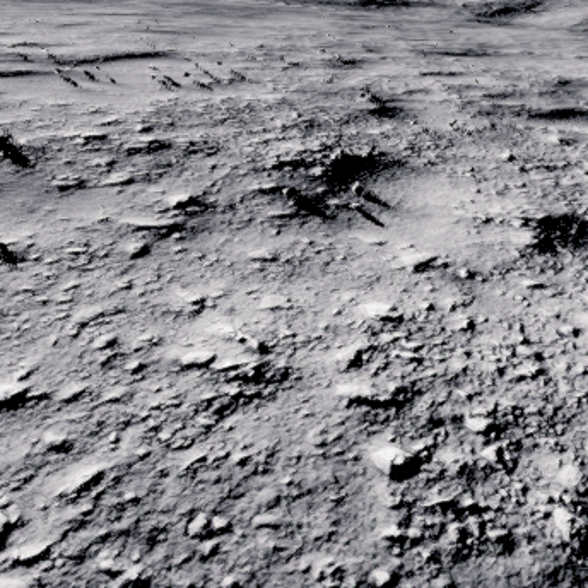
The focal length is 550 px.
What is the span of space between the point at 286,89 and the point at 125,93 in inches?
47.2

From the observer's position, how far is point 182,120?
3247mm

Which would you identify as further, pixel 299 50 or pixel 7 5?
pixel 7 5

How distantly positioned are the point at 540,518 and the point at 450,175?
1.98 metres

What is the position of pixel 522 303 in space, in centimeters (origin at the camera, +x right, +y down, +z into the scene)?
(63, 3, 154)

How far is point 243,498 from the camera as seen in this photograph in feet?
2.91

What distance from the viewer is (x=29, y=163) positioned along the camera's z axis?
8.04 feet

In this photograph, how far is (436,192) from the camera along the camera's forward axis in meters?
2.37

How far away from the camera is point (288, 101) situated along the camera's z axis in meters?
3.88

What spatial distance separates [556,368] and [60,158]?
7.34 ft

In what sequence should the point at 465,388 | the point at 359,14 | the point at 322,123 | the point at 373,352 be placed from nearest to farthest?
the point at 465,388
the point at 373,352
the point at 322,123
the point at 359,14

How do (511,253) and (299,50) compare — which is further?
(299,50)

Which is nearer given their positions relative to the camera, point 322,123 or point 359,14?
point 322,123

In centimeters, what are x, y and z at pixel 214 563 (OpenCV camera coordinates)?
(-12, 40, 78)

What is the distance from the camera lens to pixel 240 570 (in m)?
0.77

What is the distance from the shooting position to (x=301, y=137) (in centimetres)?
306

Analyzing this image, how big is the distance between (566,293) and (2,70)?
4460 millimetres

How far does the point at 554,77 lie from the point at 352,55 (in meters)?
2.25

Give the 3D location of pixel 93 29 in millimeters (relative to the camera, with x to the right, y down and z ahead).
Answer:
(-2653, -3433, 7549)

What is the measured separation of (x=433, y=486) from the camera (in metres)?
0.93

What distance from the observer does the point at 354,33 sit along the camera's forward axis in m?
9.80

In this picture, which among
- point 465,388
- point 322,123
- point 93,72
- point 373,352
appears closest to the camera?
point 465,388

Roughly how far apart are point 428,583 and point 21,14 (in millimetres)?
10537
